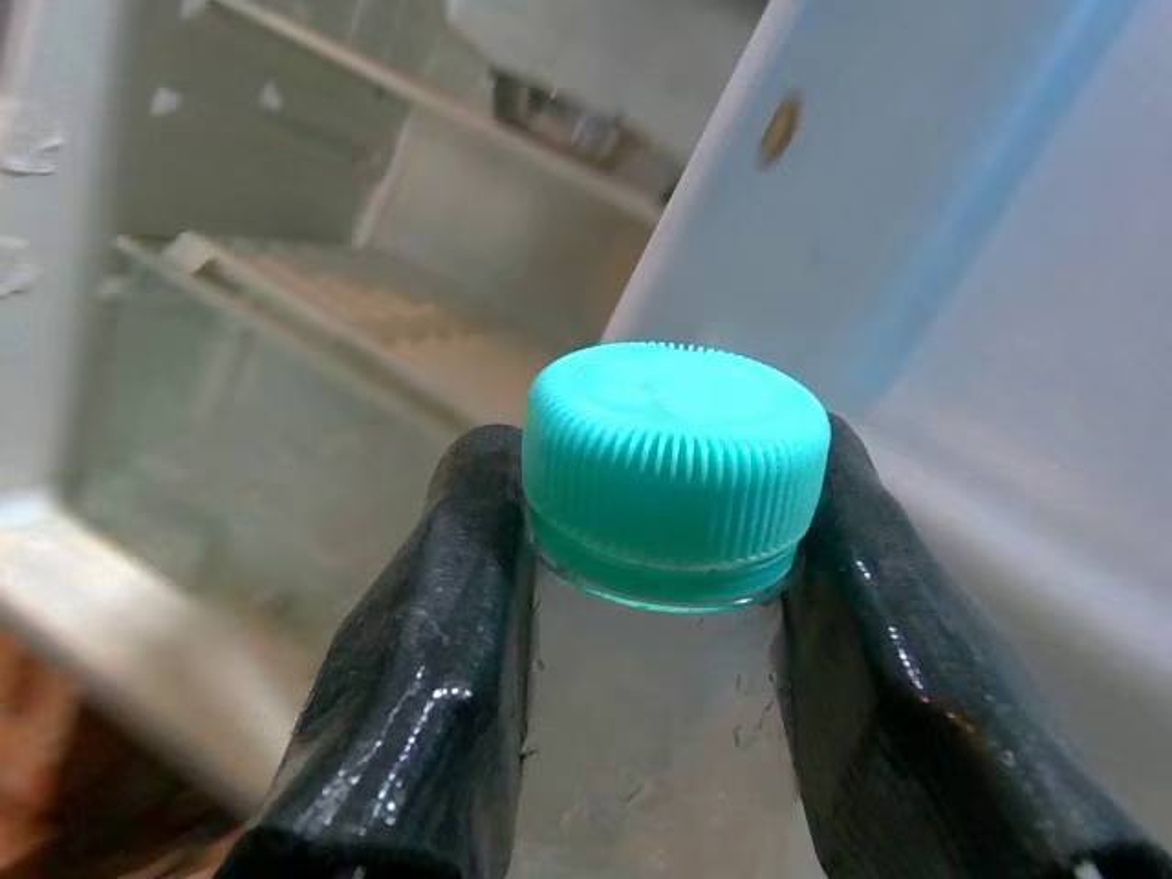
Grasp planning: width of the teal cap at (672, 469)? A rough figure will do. ~3cm
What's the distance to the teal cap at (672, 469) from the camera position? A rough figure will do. ~6cm
